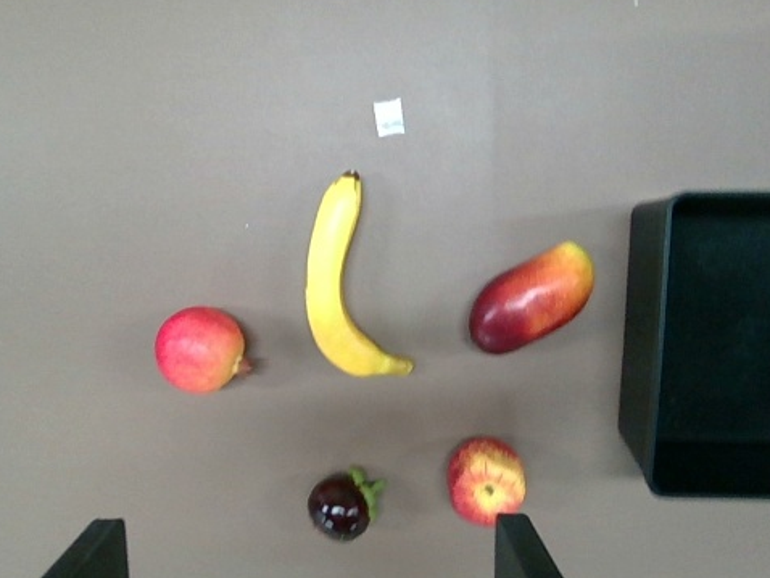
Operator: Side offset from my fingertips to the small white tag at x=387, y=118? If something is missing from the image, reply absent.
Robot: Right: 0.04 metres
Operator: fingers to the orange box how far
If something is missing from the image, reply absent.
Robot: absent
Operator: How far is the banana from the end of the gripper fingers? If something is missing from the image, reply absent.
Robot: 0.40 metres
Operator: Point to an apple. If something is missing from the image, reply absent.
Robot: x=485, y=478
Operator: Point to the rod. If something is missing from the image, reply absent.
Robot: absent
